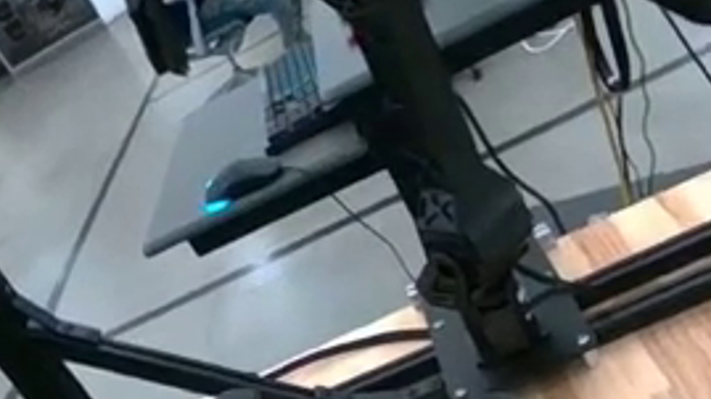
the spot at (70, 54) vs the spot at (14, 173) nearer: spot at (14, 173)
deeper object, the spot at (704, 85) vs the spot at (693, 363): spot at (704, 85)
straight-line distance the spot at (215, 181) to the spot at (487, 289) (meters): 0.6
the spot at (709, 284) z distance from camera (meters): 0.7
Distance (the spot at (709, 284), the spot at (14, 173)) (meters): 5.1
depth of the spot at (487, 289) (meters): 0.7
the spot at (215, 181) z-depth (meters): 1.3
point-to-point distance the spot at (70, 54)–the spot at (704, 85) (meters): 4.6
